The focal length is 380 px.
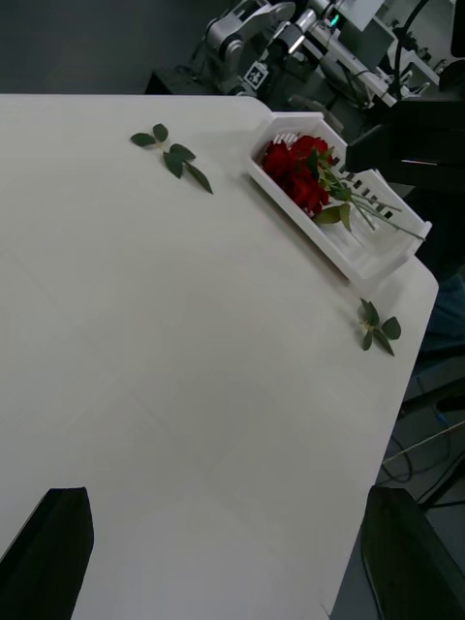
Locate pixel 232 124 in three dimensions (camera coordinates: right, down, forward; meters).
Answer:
(0.006, -0.431, 0.876)

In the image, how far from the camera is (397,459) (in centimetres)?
179.4

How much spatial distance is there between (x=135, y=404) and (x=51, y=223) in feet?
0.783

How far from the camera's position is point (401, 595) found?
0.292 ft

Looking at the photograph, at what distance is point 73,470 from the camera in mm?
313

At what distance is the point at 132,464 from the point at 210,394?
118mm

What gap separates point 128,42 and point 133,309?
9.833ft

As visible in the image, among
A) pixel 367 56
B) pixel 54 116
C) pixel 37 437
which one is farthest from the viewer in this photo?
pixel 367 56

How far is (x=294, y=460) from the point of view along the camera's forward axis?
43.6 centimetres

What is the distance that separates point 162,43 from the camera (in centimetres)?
296.1

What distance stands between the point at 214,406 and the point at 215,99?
781 millimetres

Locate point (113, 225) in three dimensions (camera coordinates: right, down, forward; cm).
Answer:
(-15.2, -11.2, 49.7)

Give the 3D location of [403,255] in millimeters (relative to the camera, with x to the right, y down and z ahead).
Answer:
(309, -98, 675)

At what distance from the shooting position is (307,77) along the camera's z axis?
4.320 m

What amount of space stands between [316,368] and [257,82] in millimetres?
1781

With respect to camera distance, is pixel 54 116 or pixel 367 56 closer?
pixel 54 116

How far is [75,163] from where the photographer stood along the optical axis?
52.4cm

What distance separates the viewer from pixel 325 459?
0.461m

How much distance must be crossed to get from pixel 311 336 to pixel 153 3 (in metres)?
4.022

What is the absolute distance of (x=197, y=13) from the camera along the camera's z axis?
383.7cm

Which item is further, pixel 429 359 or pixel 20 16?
pixel 20 16

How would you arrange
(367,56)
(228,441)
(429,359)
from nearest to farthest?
(228,441) → (429,359) → (367,56)

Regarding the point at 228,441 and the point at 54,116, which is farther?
the point at 54,116
